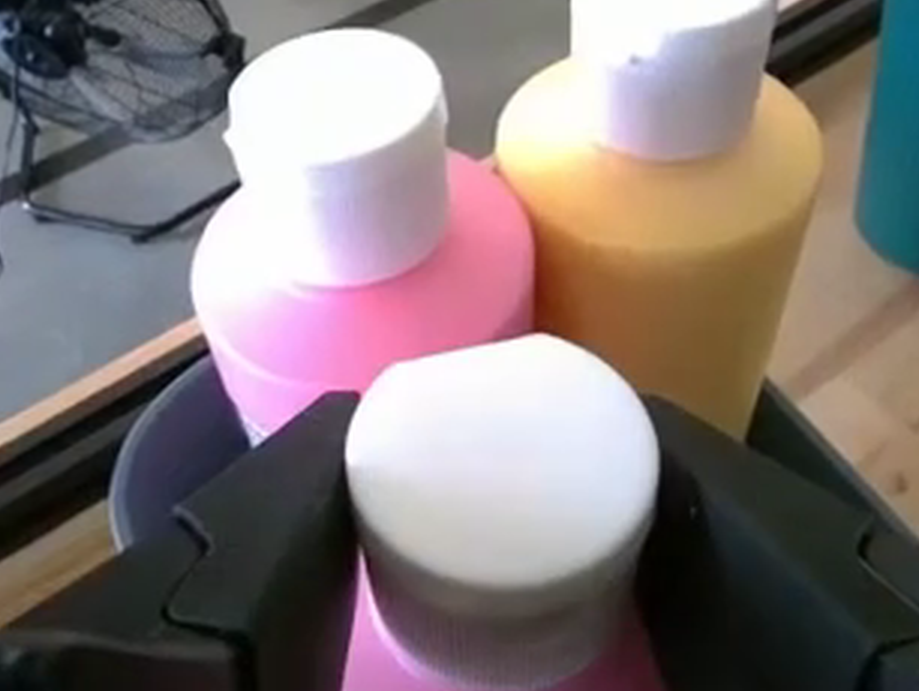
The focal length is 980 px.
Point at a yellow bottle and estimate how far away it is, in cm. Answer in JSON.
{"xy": [659, 145], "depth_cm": 13.6}
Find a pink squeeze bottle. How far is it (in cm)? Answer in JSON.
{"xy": [358, 274], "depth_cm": 12.1}
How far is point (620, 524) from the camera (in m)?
0.076
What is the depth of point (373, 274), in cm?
12.2
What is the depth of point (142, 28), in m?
1.412
